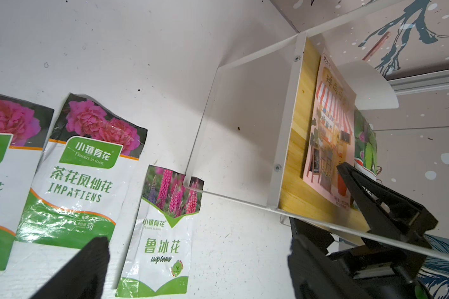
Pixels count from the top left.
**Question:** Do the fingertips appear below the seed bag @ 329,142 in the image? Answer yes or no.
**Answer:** Yes.

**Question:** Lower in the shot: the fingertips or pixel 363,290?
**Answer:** Pixel 363,290.

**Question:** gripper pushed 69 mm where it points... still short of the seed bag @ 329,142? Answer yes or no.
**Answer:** Yes.

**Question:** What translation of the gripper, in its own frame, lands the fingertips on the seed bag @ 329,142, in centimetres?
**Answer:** Right 16.7 cm, down 5.5 cm, forward 17.2 cm.

